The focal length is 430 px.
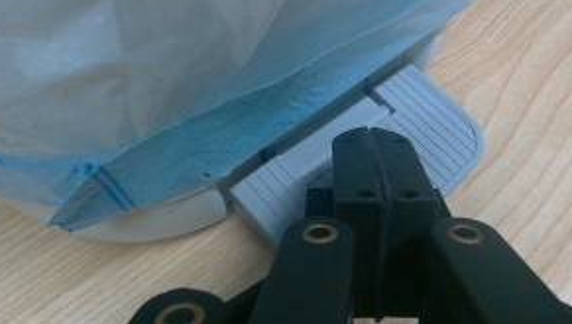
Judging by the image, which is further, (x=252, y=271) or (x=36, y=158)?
(x=252, y=271)

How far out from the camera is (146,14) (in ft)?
0.17

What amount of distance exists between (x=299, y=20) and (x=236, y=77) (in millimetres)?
14

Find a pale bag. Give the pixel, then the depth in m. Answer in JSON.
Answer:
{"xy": [156, 36], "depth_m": 0.056}

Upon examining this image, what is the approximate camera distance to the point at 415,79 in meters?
0.12

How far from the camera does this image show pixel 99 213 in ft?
0.28

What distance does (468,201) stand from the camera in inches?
4.74

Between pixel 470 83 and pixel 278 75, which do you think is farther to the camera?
pixel 470 83

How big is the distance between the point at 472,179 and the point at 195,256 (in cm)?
8.3

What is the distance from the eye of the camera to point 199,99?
7.1 centimetres

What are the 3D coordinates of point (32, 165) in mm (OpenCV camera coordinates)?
(-40, 1, 72)

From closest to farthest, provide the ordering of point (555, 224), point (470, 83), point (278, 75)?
point (278, 75) → point (555, 224) → point (470, 83)

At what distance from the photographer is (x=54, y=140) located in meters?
0.06

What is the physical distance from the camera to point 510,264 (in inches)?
2.35

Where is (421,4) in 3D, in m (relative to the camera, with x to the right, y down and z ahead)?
(0.031, -0.036, 0.094)

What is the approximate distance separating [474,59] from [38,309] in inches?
6.18

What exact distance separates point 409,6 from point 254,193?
54mm

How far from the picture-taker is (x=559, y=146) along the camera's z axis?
0.13m
